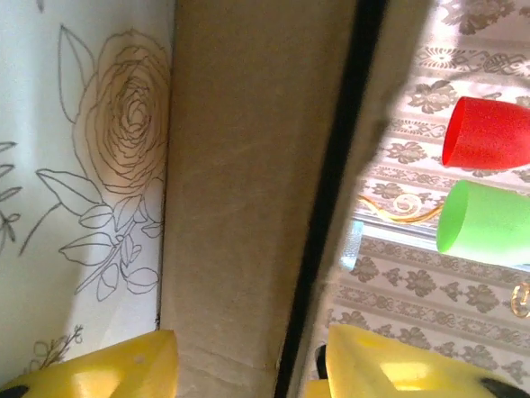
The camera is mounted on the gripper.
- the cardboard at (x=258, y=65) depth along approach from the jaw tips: 1.9 cm
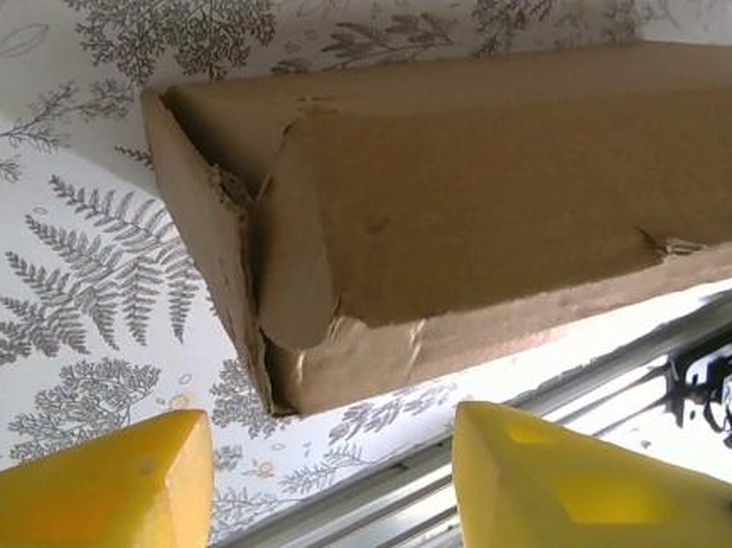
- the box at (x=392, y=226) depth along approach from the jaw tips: 4.9 cm
